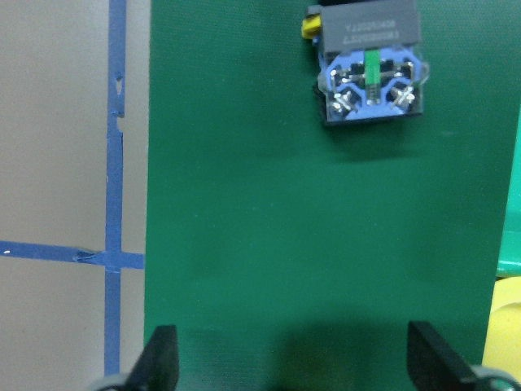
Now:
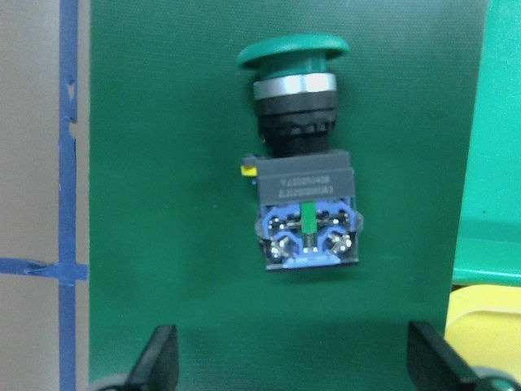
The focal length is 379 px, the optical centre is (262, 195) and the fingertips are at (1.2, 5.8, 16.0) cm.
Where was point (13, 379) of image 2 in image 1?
[60, 361]
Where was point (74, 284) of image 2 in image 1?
[120, 272]
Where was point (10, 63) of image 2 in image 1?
[62, 61]
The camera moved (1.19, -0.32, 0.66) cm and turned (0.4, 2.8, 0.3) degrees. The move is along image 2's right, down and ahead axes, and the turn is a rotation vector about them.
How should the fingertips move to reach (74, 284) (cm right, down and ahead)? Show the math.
In image 1: (120, 272)
Lens distortion: small
Without the rotation = (120, 272) rotated by (-0.4, -2.8, -0.3) degrees = (99, 277)
Parallax in x = 99 - 74 = 25 px
Pixels from centre = 99 - 262 = -163 px
Depth = (focal length · move right - pixels from centre · move ahead) / parallax = (379 · 1.19 - (-163) · 0.66) / 25 = (451.01 - (-107.58)) / 25 = 558.59 / 25 = 22.3 cm
Right of the camera = (x - centre x) · depth / focal length = (74 - 262) · 22.3 / 379 = -11.1 cm
Down from the camera = (y - centre y) · depth / focal length = (284 - 195) · 22.3 / 379 = 5.2 cm
From the fingertips = (right, down, depth) - fingertips = (-11.1, 5.2, 22.3) - (1.2, 5.8, 16.0) = (-12.3, -0.6, 6.3) cm
Between the fingers? no
